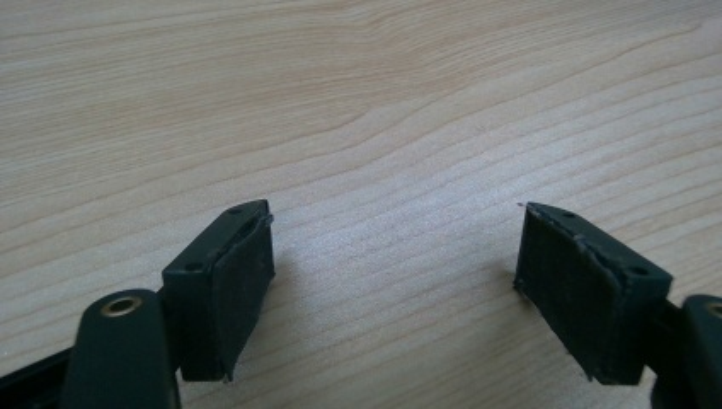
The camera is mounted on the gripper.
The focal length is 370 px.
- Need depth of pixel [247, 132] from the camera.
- About 5.3 in.
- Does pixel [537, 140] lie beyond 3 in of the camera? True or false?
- True.
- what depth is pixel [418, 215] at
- I'd estimate 4.8 in.
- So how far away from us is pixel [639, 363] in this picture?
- Approximately 2.7 in.
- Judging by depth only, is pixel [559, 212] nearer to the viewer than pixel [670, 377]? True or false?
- False.
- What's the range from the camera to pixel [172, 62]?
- 5.9 in, roughly.
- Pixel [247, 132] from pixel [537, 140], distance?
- About 4.2 in apart.
